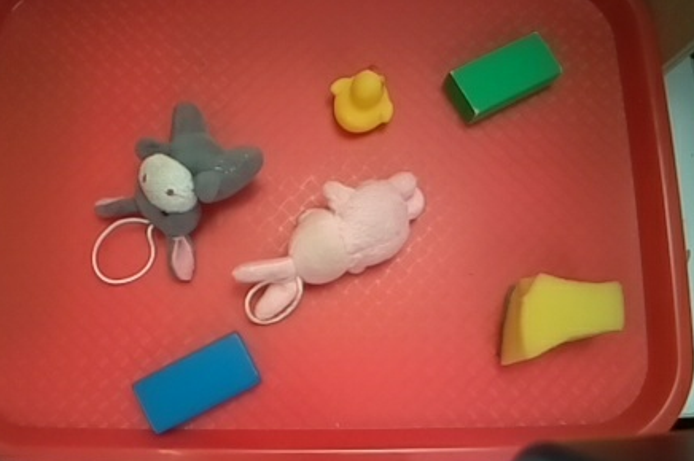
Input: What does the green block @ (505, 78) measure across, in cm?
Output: 3.1 centimetres, roughly.
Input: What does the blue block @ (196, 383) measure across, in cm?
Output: 2.8 centimetres, roughly.
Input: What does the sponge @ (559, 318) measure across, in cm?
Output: 3.7 centimetres, roughly.
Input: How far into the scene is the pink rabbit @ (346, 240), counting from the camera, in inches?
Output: Maybe 10.0 inches.
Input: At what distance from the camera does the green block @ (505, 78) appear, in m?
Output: Estimated at 0.281 metres.
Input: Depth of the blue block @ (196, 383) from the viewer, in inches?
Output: Close to 10.2 inches.
